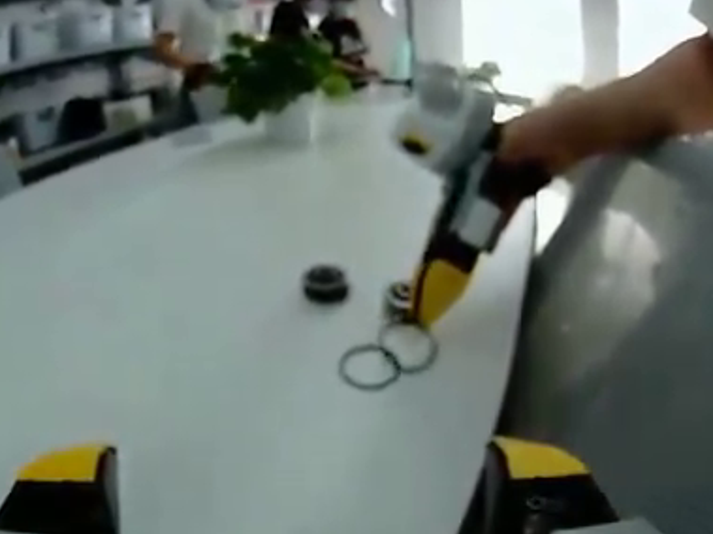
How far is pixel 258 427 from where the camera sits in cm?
23.4

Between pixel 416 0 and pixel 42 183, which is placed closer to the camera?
pixel 42 183

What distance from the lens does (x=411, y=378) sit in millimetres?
277

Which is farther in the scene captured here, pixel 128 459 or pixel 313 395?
pixel 313 395

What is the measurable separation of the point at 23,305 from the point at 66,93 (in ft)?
8.636

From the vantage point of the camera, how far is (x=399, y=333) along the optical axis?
321 millimetres

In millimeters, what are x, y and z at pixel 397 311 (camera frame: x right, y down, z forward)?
(35, 36, 328)

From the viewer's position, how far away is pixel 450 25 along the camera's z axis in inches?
180.01

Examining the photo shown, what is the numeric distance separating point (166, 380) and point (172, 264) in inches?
7.68

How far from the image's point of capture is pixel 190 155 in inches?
36.42

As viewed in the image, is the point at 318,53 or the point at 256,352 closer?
the point at 256,352

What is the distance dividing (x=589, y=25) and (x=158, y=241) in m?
5.501

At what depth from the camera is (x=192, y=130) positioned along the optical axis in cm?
121.1

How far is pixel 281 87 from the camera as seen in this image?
86.8 cm

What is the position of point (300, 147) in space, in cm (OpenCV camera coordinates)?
(-13.0, -28.7, 92.2)

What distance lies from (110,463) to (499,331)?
11.89 inches

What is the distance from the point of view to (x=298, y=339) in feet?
1.029

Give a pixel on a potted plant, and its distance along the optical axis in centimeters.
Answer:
[275, 72], 84.9 centimeters
